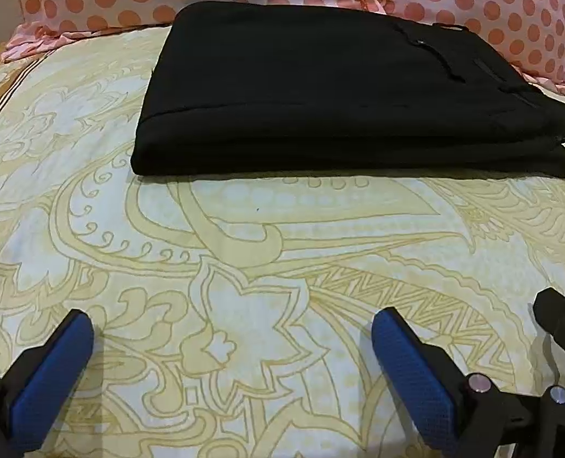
What distance separates the point at x=500, y=299 from the point at x=453, y=312?
[1] 0.031 m
[2] 0.017 m
1

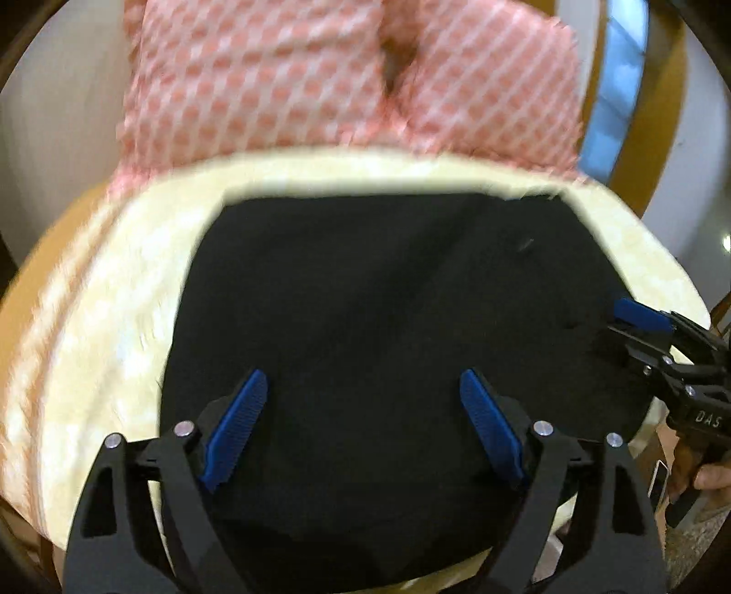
What distance separates the point at x=299, y=407 from the point at x=188, y=314?
[1] 0.131 m
[2] 0.083 m
[3] 0.207 m
[4] 0.052 m
2

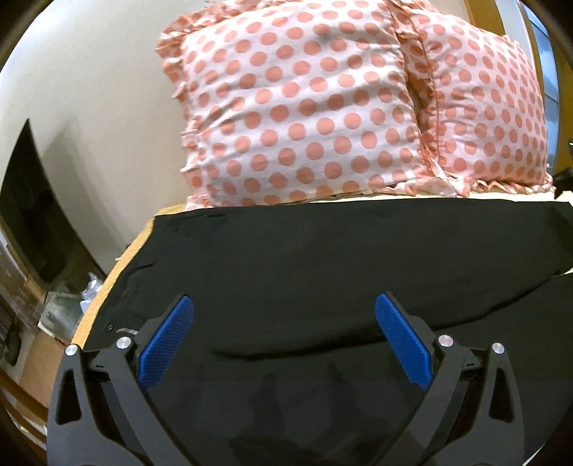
What distance separates the point at x=403, y=160 from the point at x=242, y=103?
[1] 0.275 m
[2] 0.107 m
[3] 0.172 m
[4] 0.439 m
1

